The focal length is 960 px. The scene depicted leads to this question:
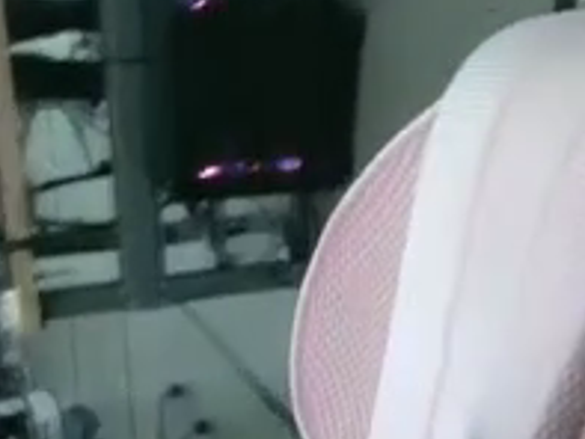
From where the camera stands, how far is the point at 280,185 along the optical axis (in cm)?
245.7

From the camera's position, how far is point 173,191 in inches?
94.14

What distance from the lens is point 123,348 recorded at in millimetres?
4711

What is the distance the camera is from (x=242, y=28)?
230.8 centimetres

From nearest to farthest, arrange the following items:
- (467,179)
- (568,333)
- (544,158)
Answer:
(568,333), (544,158), (467,179)

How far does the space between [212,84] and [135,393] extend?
2.676 m

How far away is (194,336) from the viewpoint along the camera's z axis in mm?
3913

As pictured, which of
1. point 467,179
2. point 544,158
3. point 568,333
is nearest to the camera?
point 568,333

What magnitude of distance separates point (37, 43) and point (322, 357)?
2412 millimetres

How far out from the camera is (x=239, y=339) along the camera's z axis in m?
3.440

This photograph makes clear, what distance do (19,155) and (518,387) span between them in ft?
7.972

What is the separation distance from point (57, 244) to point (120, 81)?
0.526m

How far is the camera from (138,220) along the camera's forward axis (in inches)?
99.84

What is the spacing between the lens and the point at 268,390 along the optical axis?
321.7cm

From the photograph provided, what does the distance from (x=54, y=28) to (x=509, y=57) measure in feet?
8.014

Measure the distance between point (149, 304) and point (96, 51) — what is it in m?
0.656

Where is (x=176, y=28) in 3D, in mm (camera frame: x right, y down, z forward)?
(-247, -418, 2263)

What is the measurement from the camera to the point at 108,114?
97.61 inches

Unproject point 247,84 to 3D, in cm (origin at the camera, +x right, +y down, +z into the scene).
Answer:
(-9.5, -31.0, 235.1)

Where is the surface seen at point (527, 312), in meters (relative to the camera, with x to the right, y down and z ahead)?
(0.025, 0.010, 0.099)

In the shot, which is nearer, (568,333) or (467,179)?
(568,333)

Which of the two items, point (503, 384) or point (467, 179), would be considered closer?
point (503, 384)
